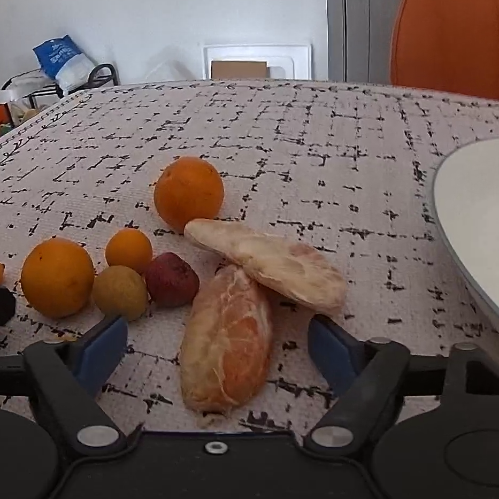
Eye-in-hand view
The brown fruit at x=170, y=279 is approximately 2.3 cm in width.
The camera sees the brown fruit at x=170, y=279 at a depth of 17.5 cm.
